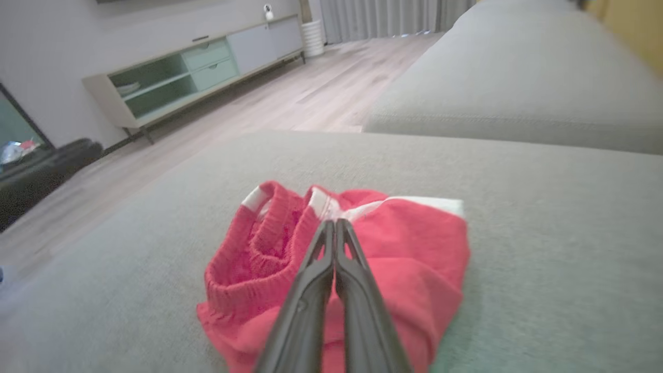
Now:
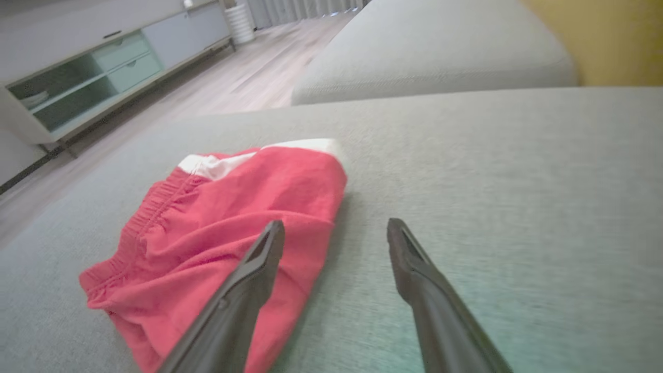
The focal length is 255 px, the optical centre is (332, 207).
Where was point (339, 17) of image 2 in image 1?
[409, 39]
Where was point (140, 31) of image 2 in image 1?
[225, 38]
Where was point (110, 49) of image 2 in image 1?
[197, 51]
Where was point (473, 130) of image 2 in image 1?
[590, 199]
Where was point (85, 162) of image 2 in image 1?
[160, 149]
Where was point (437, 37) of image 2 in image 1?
[532, 78]
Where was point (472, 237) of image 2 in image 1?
[599, 333]
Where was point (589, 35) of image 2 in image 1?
out of view
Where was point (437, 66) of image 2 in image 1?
[531, 110]
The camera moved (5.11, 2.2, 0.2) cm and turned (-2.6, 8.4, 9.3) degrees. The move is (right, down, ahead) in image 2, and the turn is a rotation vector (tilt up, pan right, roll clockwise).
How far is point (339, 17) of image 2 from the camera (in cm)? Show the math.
Match in image 1: (409, 39)
Lens distortion: small
With the camera's turn undone = (409, 39) rotated by (2.6, -8.4, -9.3) degrees = (343, 19)
Parallax in x = 343 - 339 = 4 px, too small to triangulate
Depth: about 288.7 cm
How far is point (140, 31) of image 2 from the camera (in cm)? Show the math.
Match in image 1: (225, 38)
Lens distortion: too large to triangulate
Depth: about 183.1 cm
